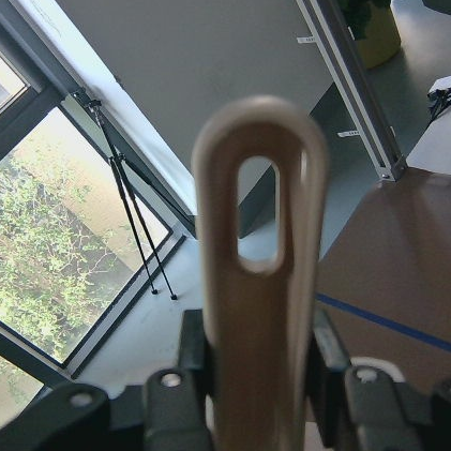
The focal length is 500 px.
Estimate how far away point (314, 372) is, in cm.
13.5
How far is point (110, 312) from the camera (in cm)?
212.9
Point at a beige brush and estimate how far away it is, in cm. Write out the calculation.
Location: (258, 302)
Endpoints: (205, 282), (313, 282)
Size in pixels = 313 - 205 = 108 px
Actual size ~ 2.8 cm
Distance = focal length * actual size / size in pixels = 500 * 2.8 / 108 = 13.0 cm
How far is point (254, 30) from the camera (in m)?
1.870
